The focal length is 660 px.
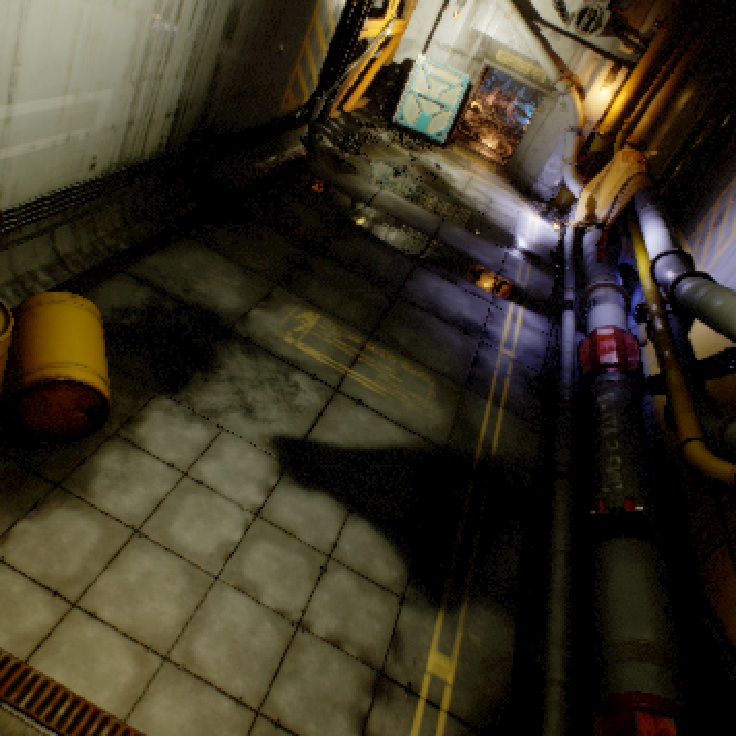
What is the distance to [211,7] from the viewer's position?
25.7ft

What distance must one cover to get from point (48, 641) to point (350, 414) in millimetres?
3890

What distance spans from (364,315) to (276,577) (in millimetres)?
4689

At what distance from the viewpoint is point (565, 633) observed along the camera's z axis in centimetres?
616

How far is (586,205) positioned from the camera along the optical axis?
16345 mm

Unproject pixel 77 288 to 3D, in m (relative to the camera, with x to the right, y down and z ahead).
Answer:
(-3.27, -0.94, 7.44)

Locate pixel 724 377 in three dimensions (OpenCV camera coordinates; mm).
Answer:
(4861, 79, 9002)

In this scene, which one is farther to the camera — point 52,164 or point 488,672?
point 52,164

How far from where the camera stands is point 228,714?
4.79 meters

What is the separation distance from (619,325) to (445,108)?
31.8 feet

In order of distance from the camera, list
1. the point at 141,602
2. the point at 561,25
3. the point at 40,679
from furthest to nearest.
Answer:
1. the point at 561,25
2. the point at 141,602
3. the point at 40,679

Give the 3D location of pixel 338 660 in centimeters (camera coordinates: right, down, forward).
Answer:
(-23, 224, 541)

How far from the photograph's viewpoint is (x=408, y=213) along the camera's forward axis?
531 inches

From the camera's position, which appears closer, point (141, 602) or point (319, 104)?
point (141, 602)

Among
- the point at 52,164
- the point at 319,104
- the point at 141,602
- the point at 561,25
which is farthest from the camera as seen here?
the point at 561,25

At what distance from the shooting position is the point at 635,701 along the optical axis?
5.39 m

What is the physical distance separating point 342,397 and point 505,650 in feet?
10.5

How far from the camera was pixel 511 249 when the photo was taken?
47.3 feet

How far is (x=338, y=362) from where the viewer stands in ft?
27.7

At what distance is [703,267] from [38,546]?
36.2ft

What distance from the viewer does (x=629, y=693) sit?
5.47 metres

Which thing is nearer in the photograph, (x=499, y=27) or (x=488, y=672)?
(x=488, y=672)

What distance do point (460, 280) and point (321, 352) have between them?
442 cm
